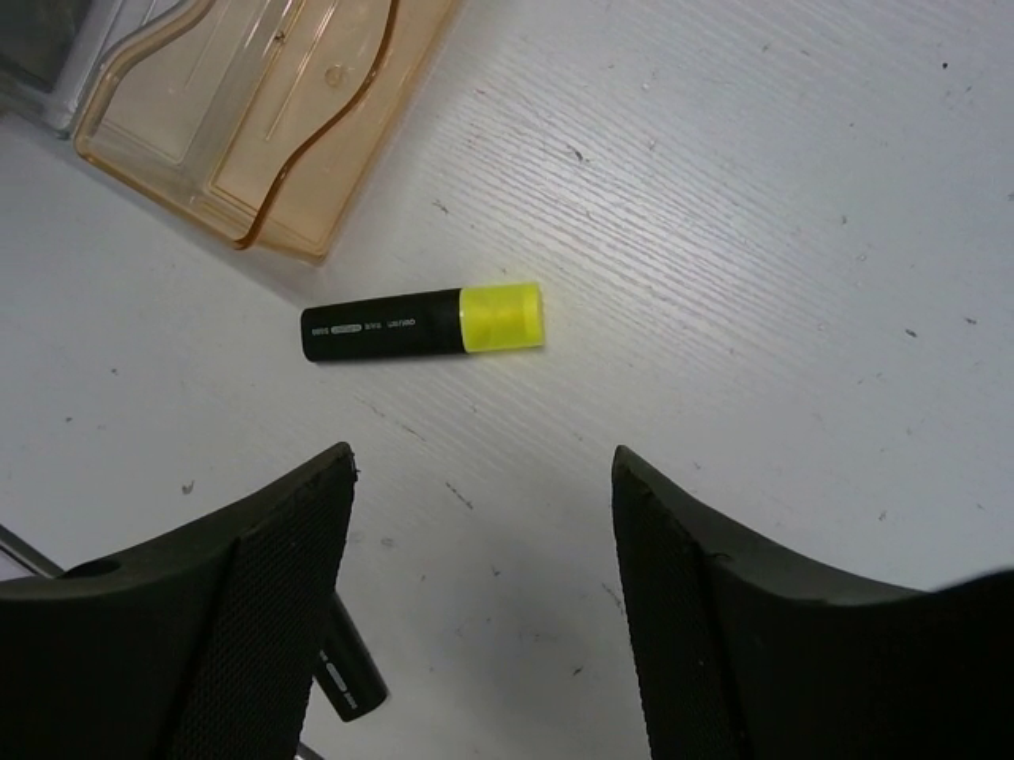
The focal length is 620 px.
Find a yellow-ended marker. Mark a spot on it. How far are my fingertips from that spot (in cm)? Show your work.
Where the fingertips would meet: pixel (481, 458), depth ≈ 14.9 cm
Yellow-ended marker: pixel (466, 320), depth ≈ 25.3 cm
Forward = object depth − fingertip depth = 25.3 − 14.9 = 10.4 cm
Right of the fingertips ≈ -1.0 cm
Down from the fingertips ≈ -4.5 cm
Total distance = √(forward² + right² + down²) = √(10.4² + (-1.0)² + (-4.5)²) = 11.4 cm
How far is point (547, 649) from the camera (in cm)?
27.0
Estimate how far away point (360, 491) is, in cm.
28.1
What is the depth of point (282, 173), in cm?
22.1
